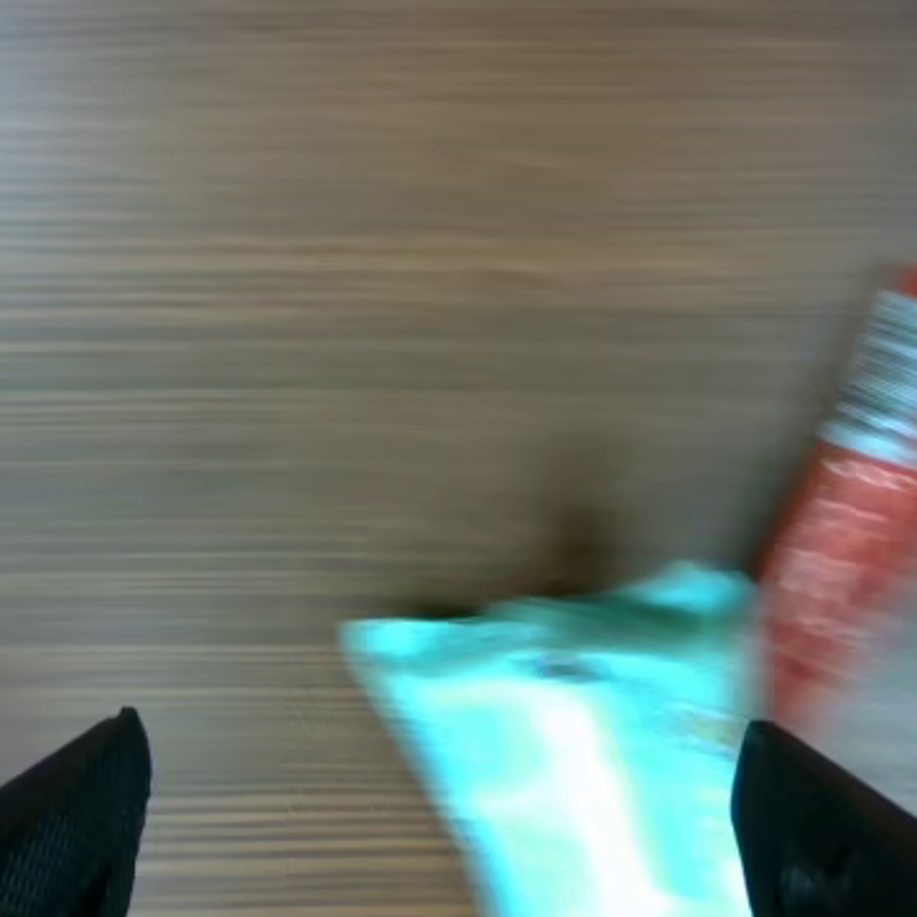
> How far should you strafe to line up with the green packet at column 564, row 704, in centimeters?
2.5 to the right
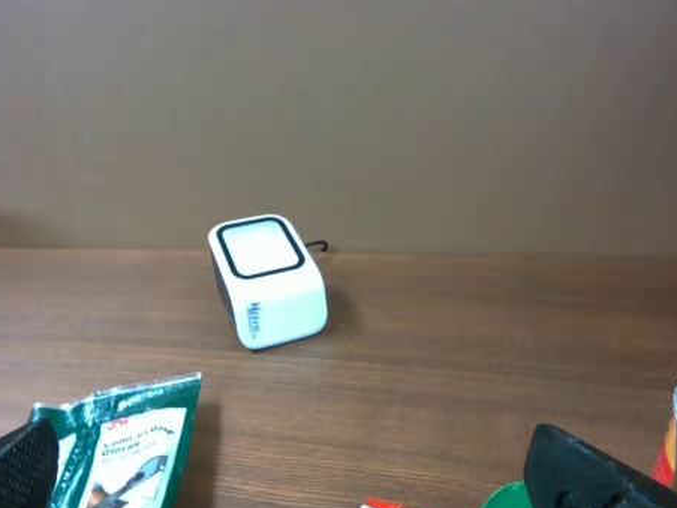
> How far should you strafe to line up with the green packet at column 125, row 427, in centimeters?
11.7 to the left
